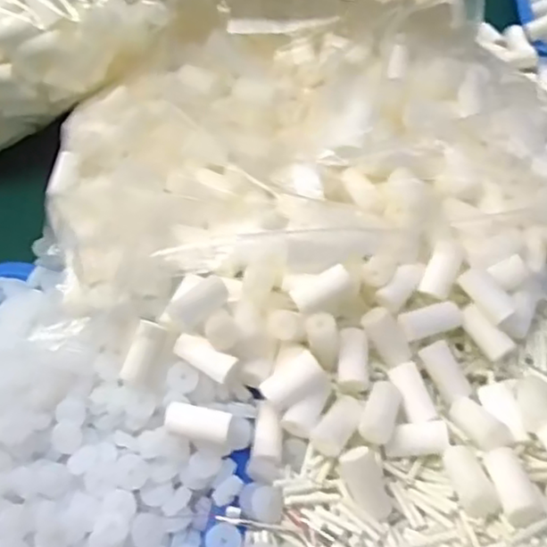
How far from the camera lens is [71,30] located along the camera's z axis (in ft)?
1.79

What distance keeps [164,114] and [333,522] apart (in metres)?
0.35

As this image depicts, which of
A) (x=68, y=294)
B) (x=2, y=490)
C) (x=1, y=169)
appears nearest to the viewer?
(x=2, y=490)

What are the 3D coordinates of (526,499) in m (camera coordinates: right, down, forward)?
(0.140, 0.126, 0.391)

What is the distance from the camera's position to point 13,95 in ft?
1.93

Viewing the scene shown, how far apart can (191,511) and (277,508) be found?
54mm

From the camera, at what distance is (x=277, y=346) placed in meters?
0.45

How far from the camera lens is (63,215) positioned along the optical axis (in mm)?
479

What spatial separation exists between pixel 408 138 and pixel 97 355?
0.29 m

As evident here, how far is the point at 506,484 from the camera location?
39.9 centimetres

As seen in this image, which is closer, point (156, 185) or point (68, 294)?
point (68, 294)

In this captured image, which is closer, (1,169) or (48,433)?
(48,433)

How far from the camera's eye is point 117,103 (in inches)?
22.24

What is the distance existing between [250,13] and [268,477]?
0.41 m

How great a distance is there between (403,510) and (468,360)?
12.5cm

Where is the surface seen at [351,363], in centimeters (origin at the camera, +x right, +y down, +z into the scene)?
(5.0, 6.0, 44.9)

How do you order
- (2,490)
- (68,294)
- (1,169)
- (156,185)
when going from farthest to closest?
(1,169), (156,185), (68,294), (2,490)

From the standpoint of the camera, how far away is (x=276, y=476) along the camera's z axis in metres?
0.42

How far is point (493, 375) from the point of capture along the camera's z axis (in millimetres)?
476

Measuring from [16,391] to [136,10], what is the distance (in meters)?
0.33

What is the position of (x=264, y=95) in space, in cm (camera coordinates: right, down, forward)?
(-0.9, -15.2, 56.4)

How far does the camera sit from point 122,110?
0.56 meters

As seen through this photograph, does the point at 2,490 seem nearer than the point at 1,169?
Yes
